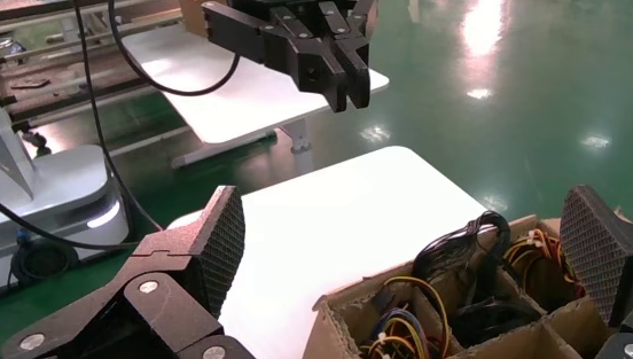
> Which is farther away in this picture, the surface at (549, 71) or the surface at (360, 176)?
The surface at (549, 71)
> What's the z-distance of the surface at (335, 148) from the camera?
~7.3 feet
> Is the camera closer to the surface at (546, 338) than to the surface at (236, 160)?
Yes
